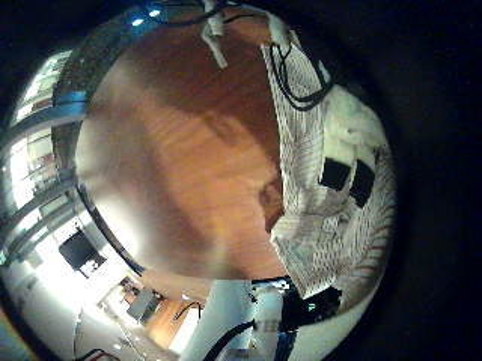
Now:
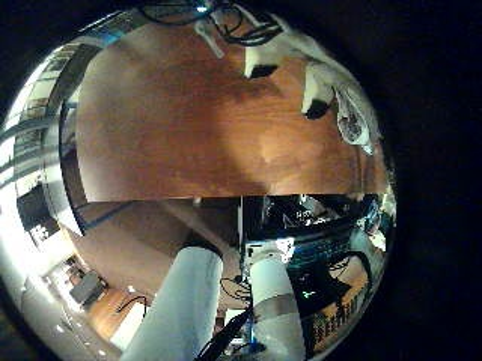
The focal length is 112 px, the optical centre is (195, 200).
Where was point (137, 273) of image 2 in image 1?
[188, 283]
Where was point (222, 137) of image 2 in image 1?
[209, 261]
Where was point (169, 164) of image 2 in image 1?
[186, 267]
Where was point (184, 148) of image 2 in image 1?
[191, 262]
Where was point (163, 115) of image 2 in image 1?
[170, 247]
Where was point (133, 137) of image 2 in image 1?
[159, 252]
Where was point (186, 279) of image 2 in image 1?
[227, 289]
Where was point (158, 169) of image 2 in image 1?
[182, 267]
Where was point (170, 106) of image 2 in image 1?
[172, 243]
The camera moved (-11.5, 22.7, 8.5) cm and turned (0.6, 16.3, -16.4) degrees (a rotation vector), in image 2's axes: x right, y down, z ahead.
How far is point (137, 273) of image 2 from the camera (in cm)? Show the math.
Same point in image 1: (188, 283)
Lens distortion: too large to triangulate
Depth ≈ 184.5 cm
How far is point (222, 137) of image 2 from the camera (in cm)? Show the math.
Same point in image 1: (209, 261)
Lens distortion: too large to triangulate
Depth ≈ 14.6 cm
